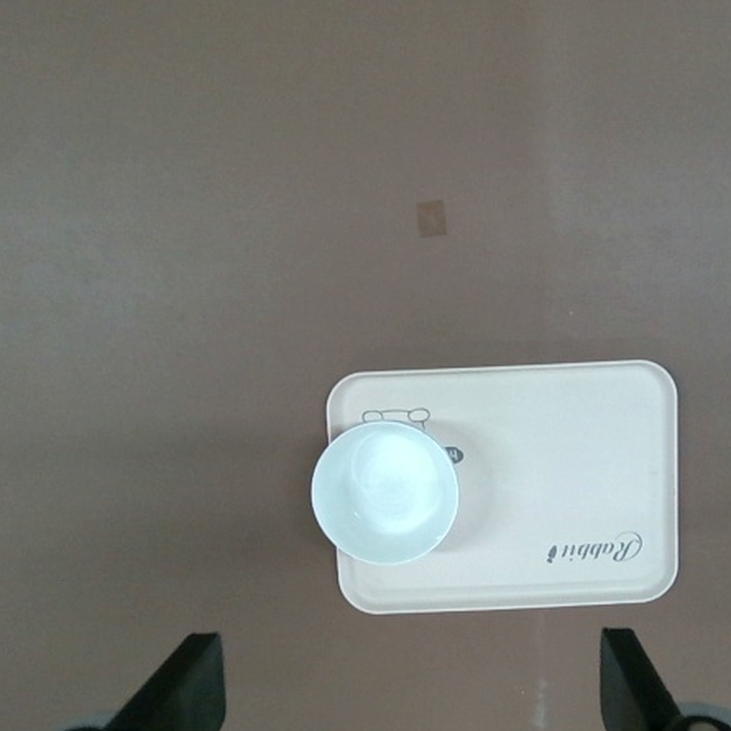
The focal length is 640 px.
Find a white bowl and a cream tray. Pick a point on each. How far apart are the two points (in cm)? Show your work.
White bowl: at (386, 490), depth ≈ 55.5 cm
Cream tray: at (582, 477), depth ≈ 56.8 cm
Difference in the image plane ≈ 17.3 cm
Depth difference = 56.8 − 55.5 = 1.3 cm
Straight-line distance = √(difference in the image plane² + depth difference²) = √(17.3² + 1.3²) = 17.3 cm
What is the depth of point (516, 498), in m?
0.571
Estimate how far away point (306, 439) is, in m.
0.568
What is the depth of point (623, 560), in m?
0.576
